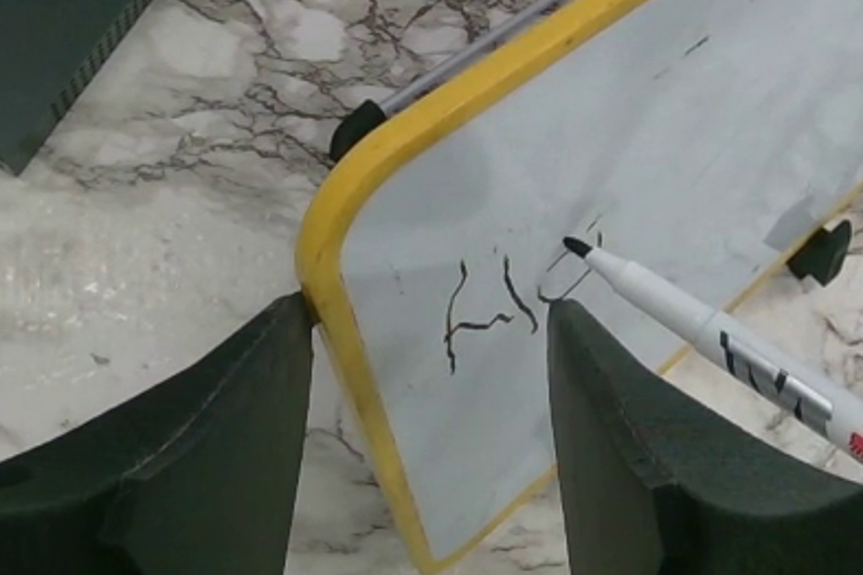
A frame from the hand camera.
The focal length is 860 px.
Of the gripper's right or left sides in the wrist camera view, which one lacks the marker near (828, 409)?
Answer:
left
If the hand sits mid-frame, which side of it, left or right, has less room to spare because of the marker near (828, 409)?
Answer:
right
